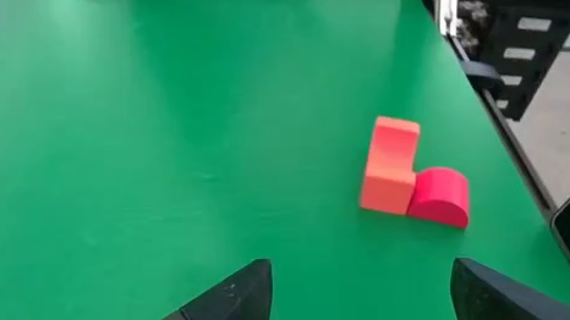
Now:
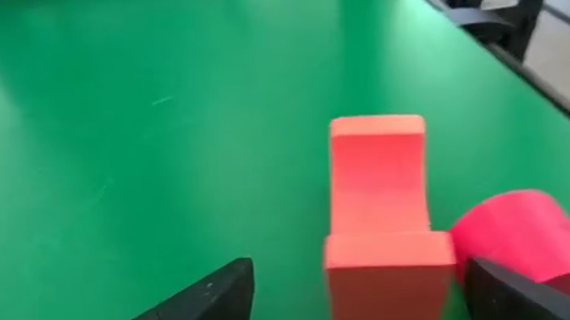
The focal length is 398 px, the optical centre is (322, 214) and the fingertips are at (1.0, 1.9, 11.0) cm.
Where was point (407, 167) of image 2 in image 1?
[402, 148]
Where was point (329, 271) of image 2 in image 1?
[366, 177]
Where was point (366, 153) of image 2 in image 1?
[386, 138]
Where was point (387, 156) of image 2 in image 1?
[394, 141]
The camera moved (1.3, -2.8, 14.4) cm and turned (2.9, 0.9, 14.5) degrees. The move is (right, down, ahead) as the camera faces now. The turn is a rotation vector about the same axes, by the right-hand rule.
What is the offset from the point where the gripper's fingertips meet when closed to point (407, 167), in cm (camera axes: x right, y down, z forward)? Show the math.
Same point in image 1: (402, 148)
Lens distortion: small
Corrected for the turn = (402, 148) rotated by (-2.9, -0.9, -14.5) degrees = (379, 152)
Shift in x = 379 - 407 = -28 px
Pixels from centre = 379 - 322 = 57 px
Depth = (focal length * move right - pixels from centre * move ahead) / shift = (398 * 1.3 - 57 * 14.4) / (-28) = (517.4 - 820.8) / (-28) = -303.4 / (-28) = 10.8 cm
Right of the camera = (x - centre x) * depth / focal length = (407 - 322) * 10.8 / 398 = 2.3 cm
Down from the camera = (y - centre y) * depth / focal length = (167 - 214) * 10.8 / 398 = -1.3 cm
Offset = (right, down, depth) - fingertips = (2.3, -1.3, 10.8) - (1.0, 1.9, 11.0) = (1.3, -3.2, -0.2) cm
Between the fingers? no
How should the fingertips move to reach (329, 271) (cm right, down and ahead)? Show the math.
Same point in image 1: (366, 177)
Lens distortion: small
Corrected for the turn = (366, 177) rotated by (-2.9, -0.9, -14.5) degrees = (352, 188)
Shift in y = 188 - 271 = -83 px
Pixels from centre = 188 - 214 = -26 px
Depth = (focal length * move down - pixels from centre * move ahead) / shift = (398 * (-2.8) - (-26) * 14.4) / (-83) = (-1114.4 - (-374.4)) / (-83) = -740 / (-83) = 8.9 cm
Right of the camera = (x - centre x) * depth / focal length = (329 - 322) * 8.9 / 398 = 0.2 cm
Down from the camera = (y - centre y) * depth / focal length = (271 - 214) * 8.9 / 398 = 1.3 cm
Offset = (right, down, depth) - fingertips = (0.2, 1.3, 8.9) - (1.0, 1.9, 11.0) = (-0.8, -0.6, -2.1) cm
Between the fingers? maybe
